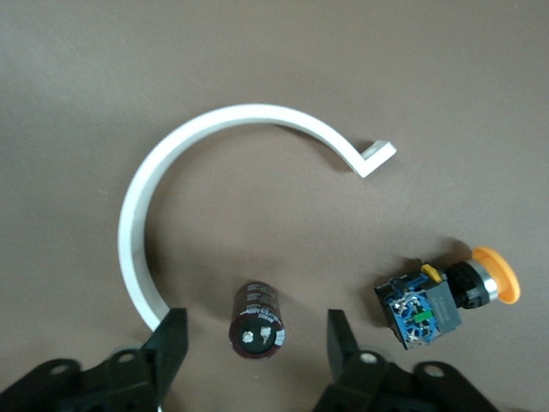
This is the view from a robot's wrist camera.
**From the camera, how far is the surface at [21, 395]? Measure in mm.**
93 mm

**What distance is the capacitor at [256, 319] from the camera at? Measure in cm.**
17.5 cm

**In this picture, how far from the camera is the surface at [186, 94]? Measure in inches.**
7.9 in

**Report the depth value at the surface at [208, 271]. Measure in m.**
0.215 m

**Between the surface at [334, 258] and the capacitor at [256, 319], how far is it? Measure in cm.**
7.1 cm

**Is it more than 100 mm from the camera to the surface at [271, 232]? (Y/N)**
Y

